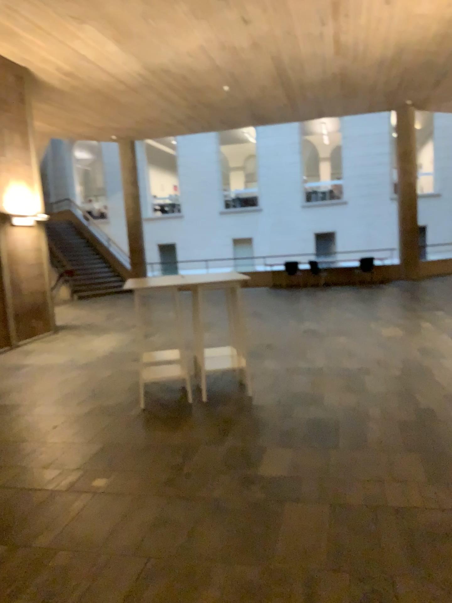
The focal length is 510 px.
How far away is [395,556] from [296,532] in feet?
1.64

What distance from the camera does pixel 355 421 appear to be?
13.5ft

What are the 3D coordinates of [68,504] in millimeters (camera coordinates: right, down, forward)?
(-977, 1257, 3123)

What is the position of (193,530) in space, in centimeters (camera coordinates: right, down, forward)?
(-18, 124, 274)

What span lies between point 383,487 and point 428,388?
1948mm

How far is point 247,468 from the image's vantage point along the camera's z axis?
11.2 feet

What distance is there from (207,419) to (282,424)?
0.66m

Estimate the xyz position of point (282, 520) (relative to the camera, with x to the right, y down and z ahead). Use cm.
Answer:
(30, 121, 277)

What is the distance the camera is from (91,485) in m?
3.34

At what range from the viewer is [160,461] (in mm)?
3617

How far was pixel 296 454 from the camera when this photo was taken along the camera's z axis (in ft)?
11.7

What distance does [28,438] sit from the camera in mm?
4238

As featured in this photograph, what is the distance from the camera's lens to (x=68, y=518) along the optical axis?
297 cm

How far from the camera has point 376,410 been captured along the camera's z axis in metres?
4.32

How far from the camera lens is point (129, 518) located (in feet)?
9.56
